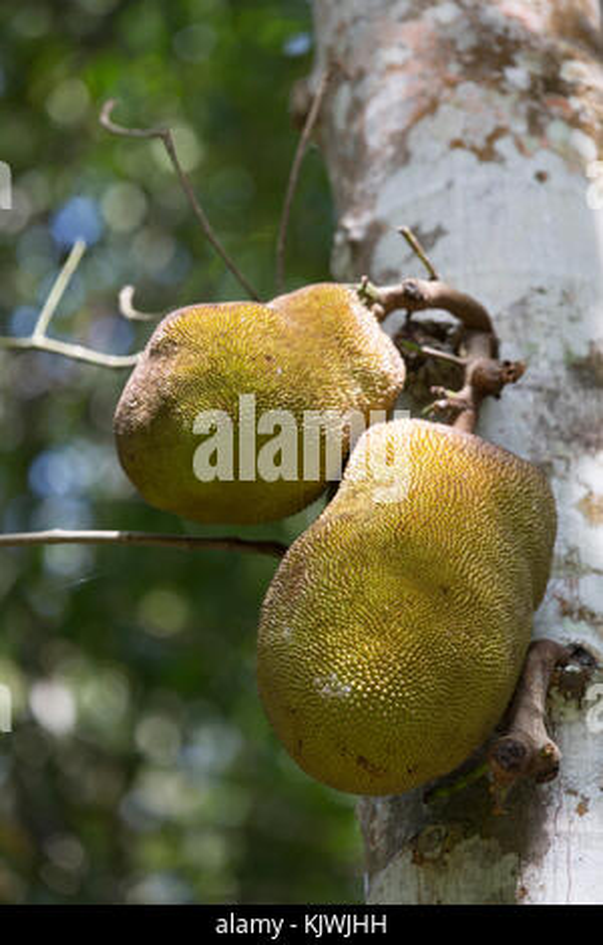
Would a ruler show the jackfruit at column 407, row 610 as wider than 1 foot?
no
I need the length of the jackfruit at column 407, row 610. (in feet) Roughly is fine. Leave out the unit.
1
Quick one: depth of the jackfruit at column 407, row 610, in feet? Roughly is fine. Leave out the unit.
5
